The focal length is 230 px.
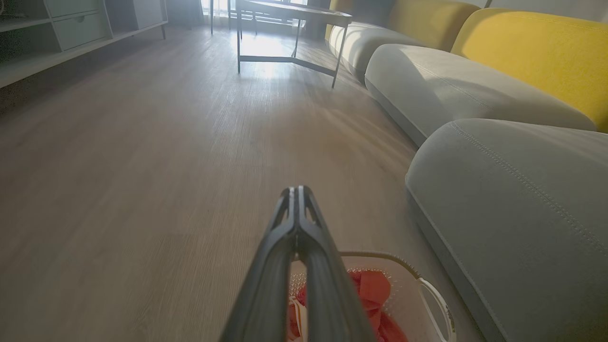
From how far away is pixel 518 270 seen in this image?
1.291 feet

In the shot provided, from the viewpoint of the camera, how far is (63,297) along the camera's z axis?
0.458 m

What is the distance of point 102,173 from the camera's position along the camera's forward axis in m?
0.755

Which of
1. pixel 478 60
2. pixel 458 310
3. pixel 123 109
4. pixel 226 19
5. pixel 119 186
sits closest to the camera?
pixel 458 310

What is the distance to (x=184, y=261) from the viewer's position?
559 mm

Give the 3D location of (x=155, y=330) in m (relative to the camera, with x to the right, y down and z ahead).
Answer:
(-0.289, 0.332, 0.439)

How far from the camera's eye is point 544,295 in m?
0.350

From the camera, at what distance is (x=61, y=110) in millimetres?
1020

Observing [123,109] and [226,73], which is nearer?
[123,109]

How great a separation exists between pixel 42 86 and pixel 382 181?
1828 mm

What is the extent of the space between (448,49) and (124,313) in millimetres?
2297

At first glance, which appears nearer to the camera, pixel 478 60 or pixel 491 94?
pixel 491 94

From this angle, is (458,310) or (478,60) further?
(478,60)

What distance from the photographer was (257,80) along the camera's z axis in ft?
5.426

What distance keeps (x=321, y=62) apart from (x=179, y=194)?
195.1 cm

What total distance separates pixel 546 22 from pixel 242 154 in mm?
1653

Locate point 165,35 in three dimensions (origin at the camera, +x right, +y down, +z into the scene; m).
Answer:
(-1.379, -1.282, 2.296)

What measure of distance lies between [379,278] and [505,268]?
9.17 inches

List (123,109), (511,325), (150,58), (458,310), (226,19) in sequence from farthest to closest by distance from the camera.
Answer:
(226,19) → (150,58) → (123,109) → (458,310) → (511,325)

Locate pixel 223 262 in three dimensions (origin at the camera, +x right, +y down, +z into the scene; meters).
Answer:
(-0.197, 0.250, 0.571)

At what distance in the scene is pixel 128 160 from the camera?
824 millimetres

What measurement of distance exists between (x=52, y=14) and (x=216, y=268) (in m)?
1.469

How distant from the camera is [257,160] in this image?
3.023ft
